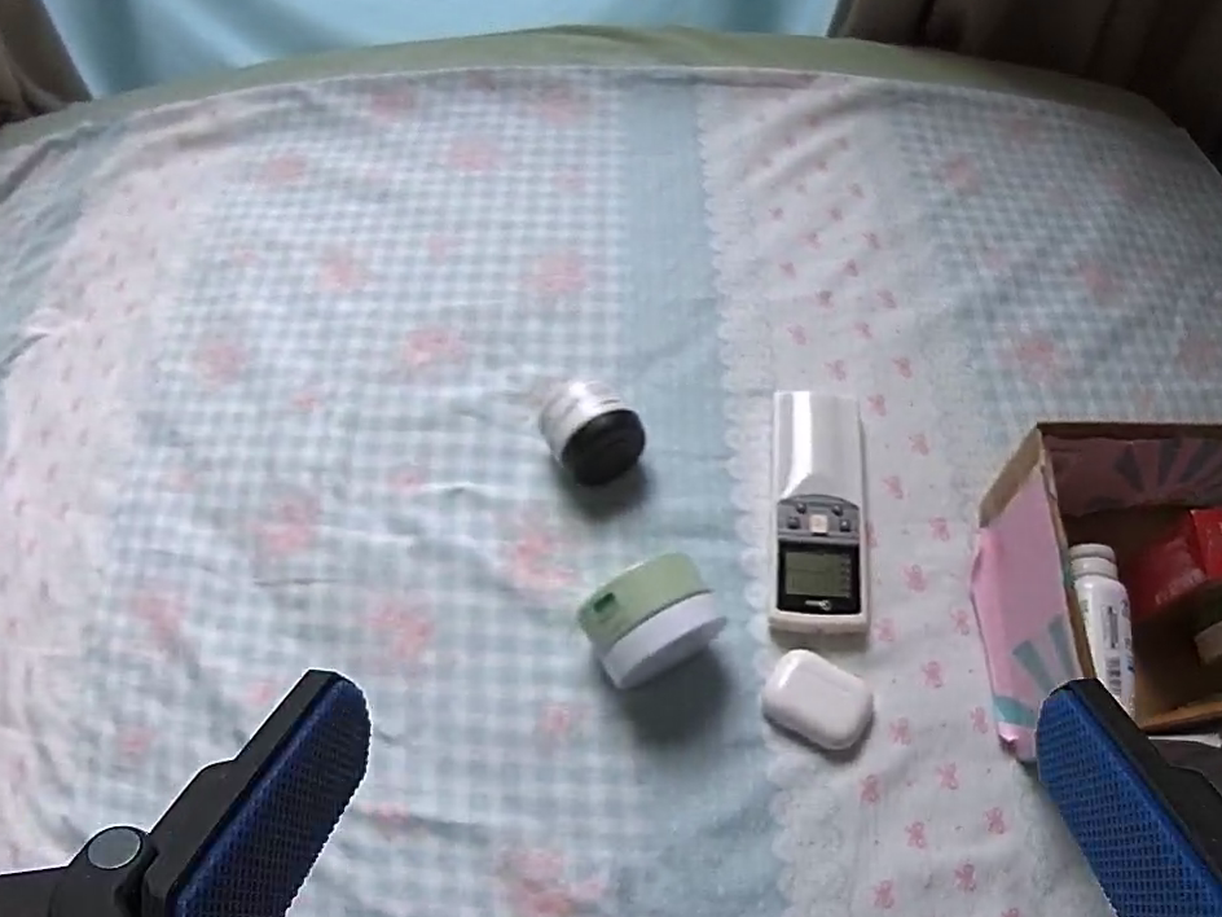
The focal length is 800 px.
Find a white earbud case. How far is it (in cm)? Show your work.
Location: (816, 702)
Edge pixels: (766, 677), (869, 729)
Size in pixels = √((869 - 766)² + (729 - 677)²) = 115 px
Physical size ≈ 6.6 cm
Depth = focal length · physical size / size in pixels = 800 · 6.6 / 115 = 45.9 cm
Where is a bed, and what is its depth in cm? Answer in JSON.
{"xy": [317, 389], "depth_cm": 52.3}
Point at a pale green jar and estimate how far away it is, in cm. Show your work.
Location: (650, 618)
Edge pixels: (591, 653), (707, 584)
Size in pixels = √((707 - 591)² + (653 - 584)²) = 135 px
Physical size ≈ 7.1 cm
Depth = focal length · physical size / size in pixels = 800 · 7.1 / 135 = 42.1 cm
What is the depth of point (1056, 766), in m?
0.10
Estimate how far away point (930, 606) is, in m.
0.48
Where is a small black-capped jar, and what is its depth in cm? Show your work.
Location: (592, 434)
Edge pixels: (566, 381), (618, 478)
Size in pixels = √((618 - 566)² + (478 - 381)²) = 110 px
Physical size ≈ 6.9 cm
Depth = focal length · physical size / size in pixels = 800 · 6.9 / 110 = 50.2 cm
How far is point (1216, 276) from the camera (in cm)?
65.3
